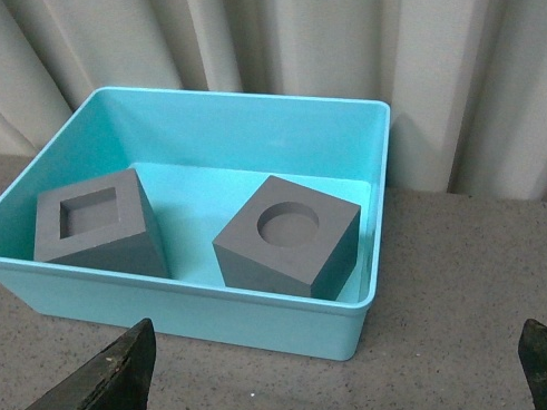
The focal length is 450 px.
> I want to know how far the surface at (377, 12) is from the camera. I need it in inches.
16.1 inches
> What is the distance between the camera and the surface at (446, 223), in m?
0.450 meters
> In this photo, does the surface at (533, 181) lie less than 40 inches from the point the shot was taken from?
yes
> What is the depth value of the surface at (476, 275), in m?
0.400 meters
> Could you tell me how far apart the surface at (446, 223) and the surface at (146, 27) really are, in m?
0.356 meters
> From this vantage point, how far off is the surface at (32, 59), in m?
0.502 meters
